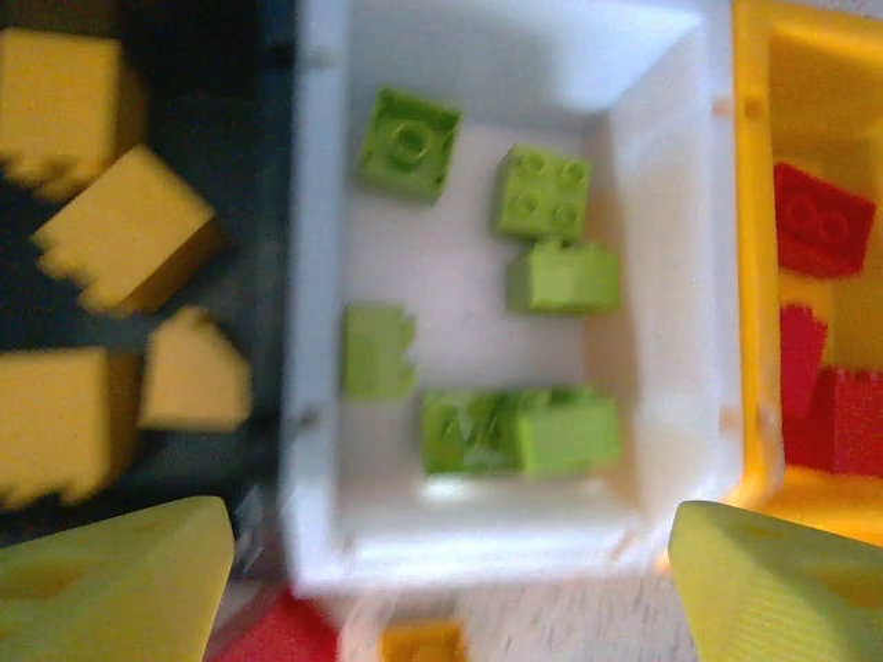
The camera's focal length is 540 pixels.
In camera coordinates, the yellow bin at column 807, row 62 has a depth of 169 mm.
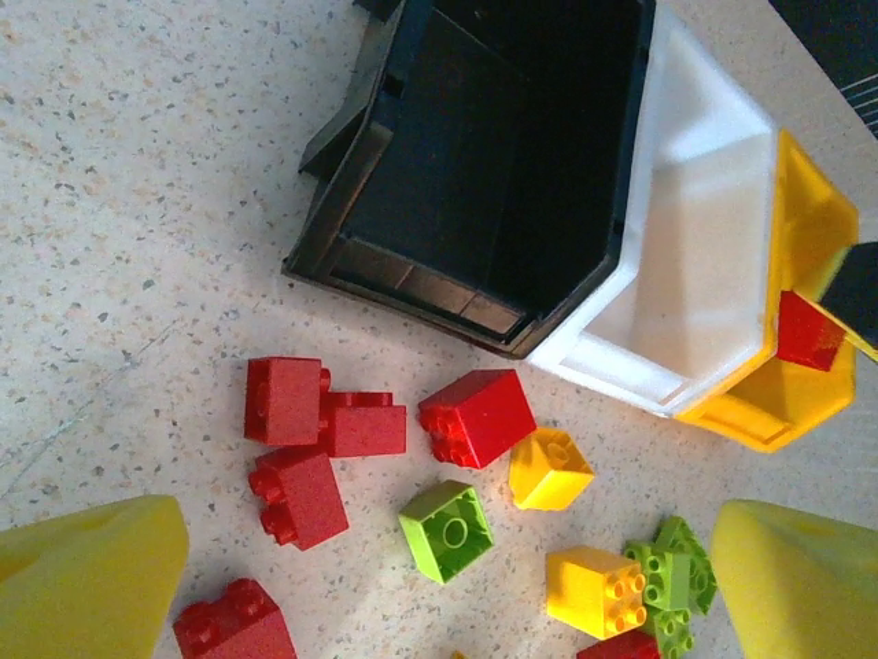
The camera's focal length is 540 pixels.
In camera coordinates, the yellow-orange lego at column 593, row 584 has a depth of 267 mm.
